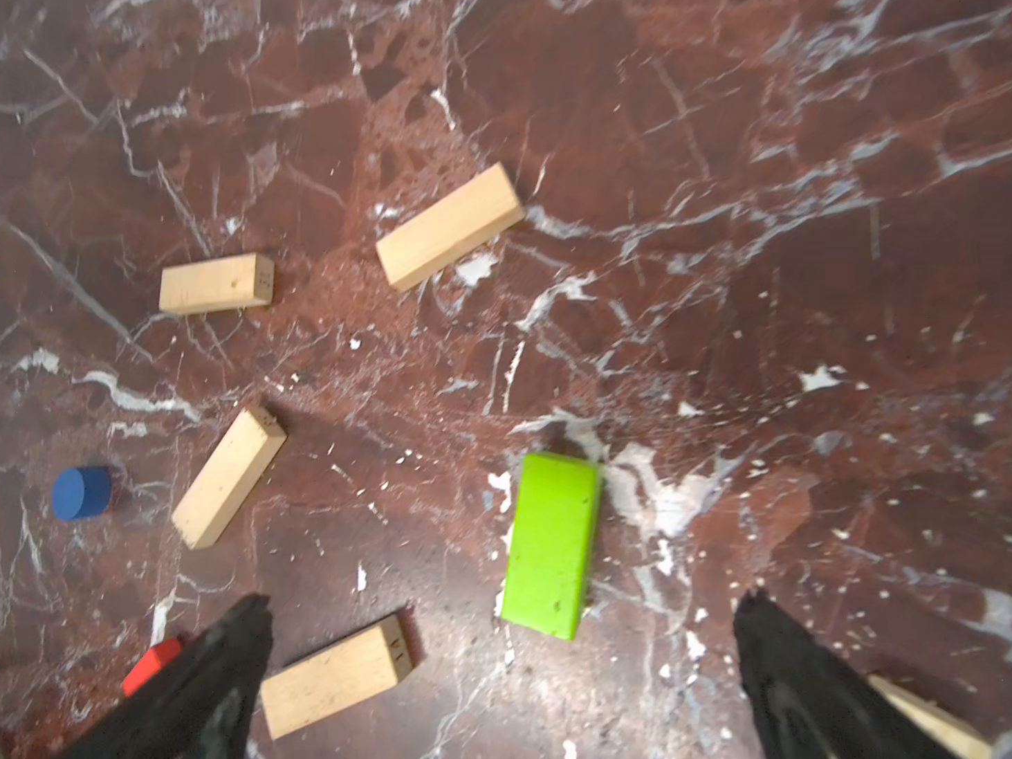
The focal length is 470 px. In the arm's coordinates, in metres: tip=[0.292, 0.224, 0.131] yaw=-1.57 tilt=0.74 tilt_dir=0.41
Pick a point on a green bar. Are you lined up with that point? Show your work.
Green bar: at (559, 483)
Where the gripper would land if it went straight down: (575, 538)
Error right in the picture ≈ -0.006 m
Error up in the picture ≈ 0.019 m
Picture right, in the arm's axes = (cos(yaw), sin(yaw)) = (cos(-1.57), sin(-1.57)) = (0.001, -1.000)
Picture up, in the arm's axes = (-sin(yaw), cos(yaw)) = (1.000, 0.001)
Move = error right * picture right + error up * picture up = -0.006 * (0.001, -1.000) + 0.019 * (1.000, 0.001) = (0.019, 0.006) m
Target = tip + move = (0.292, 0.224) + (0.019, 0.006) = (0.311, 0.230) m
Length of the move = sqrt(0.019^2 + 0.006^2) = 0.01992 m
Lined up (within 0.02 m)? 0.01992 < 0.02, so yes
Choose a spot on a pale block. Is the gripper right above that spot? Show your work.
Pale block: at (254, 437)
Where the gripper would land if it went straight down: (575, 538)
Error right in the picture ≈ -0.175 m
Error up in the picture ≈ 0.038 m
Picture right, in the arm's axes = (cos(yaw), sin(yaw)) = (cos(-1.57), sin(-1.57)) = (0.001, -1.000)
Picture up, in the arm's axes = (-sin(yaw), cos(yaw)) = (1.000, 0.001)
Move = error right * picture right + error up * picture up = -0.175 * (0.001, -1.000) + 0.038 * (1.000, 0.001) = (0.038, 0.175) m
Target = tip + move = (0.292, 0.224) + (0.038, 0.175) = (0.330, 0.399) m
Length of the move = sqrt(0.038^2 + 0.175^2) = 0.179 m
Lined up (within 0.02 m)? 0.179 >= 0.02, so no
